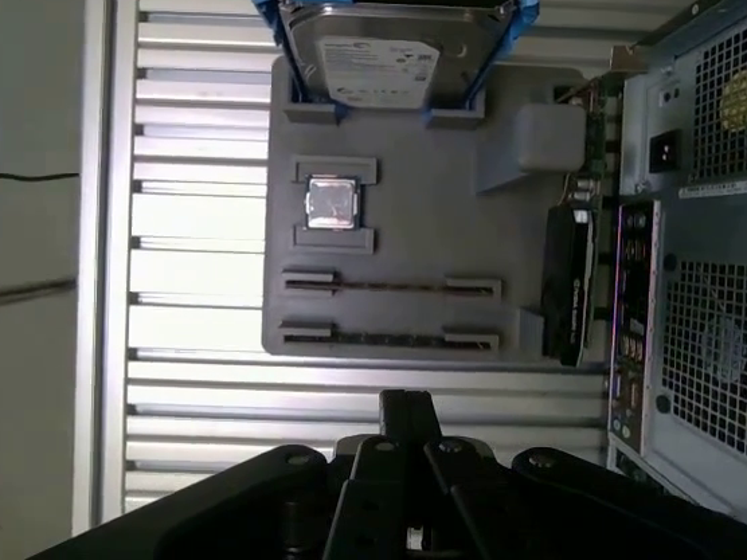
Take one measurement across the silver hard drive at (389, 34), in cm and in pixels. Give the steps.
True size: about 11.0 cm
Endpoints: (270, 27), (512, 42)
Size in the image = sqrt((512 - 270)^2 + (42 - 27)^2) = 242 px
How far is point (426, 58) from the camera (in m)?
0.27
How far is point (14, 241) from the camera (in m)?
1.14
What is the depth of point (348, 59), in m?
0.27
